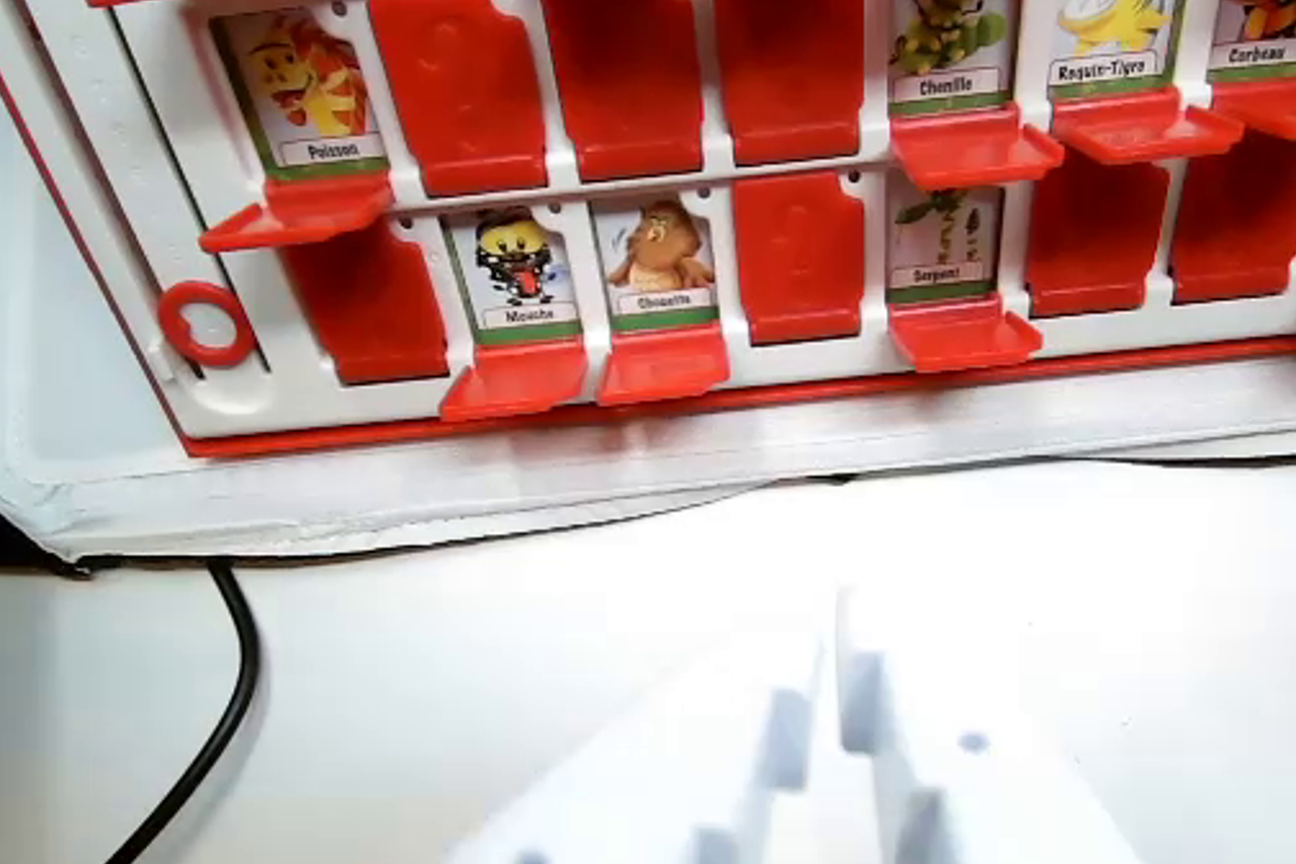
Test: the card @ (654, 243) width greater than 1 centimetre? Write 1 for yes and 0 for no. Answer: 1
